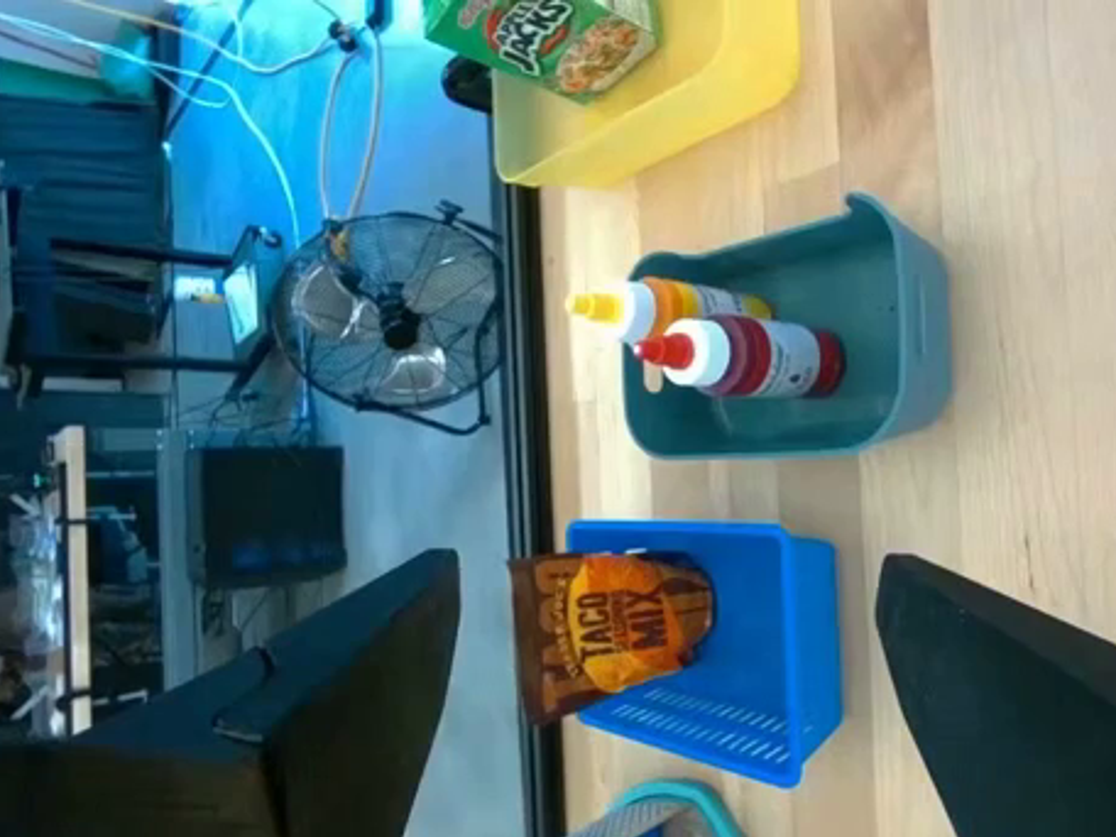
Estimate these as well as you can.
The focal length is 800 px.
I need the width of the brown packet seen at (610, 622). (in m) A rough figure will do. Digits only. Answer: 0.07
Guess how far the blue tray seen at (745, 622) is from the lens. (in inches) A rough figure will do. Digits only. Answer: 17
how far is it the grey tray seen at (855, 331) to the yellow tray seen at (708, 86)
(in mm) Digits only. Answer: 137
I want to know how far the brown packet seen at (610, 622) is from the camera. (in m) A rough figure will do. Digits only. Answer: 0.41
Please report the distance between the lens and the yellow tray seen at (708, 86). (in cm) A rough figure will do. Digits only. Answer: 38
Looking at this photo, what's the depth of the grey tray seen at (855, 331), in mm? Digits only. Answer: 373
